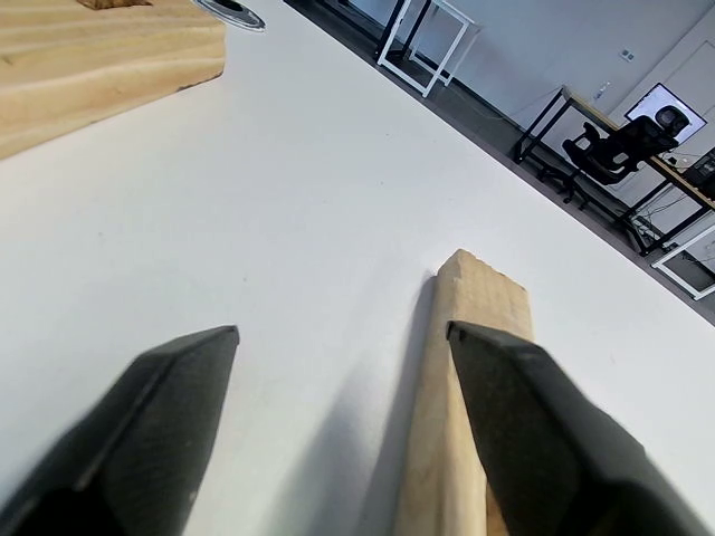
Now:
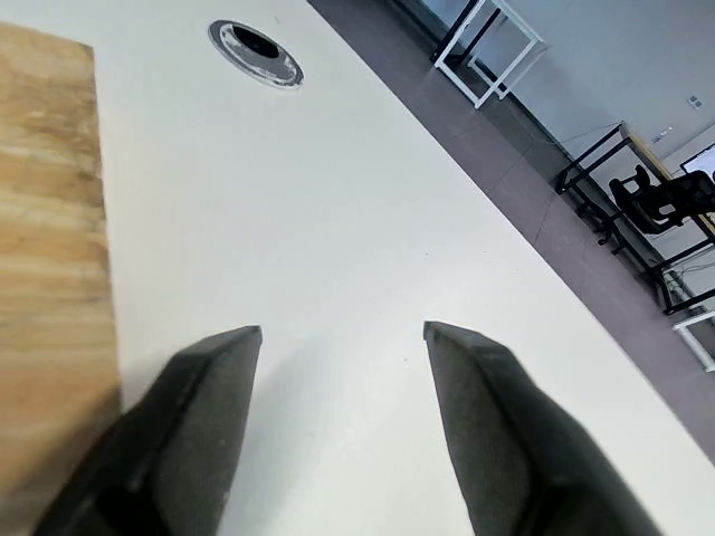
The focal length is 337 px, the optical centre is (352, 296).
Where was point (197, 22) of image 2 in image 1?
out of view
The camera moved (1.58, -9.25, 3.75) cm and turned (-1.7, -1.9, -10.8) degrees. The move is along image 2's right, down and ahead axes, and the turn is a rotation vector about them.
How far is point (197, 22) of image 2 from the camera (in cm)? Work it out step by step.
Match in image 1: out of view, so can't triangulate
Depth by eye ≈ 23.1 cm
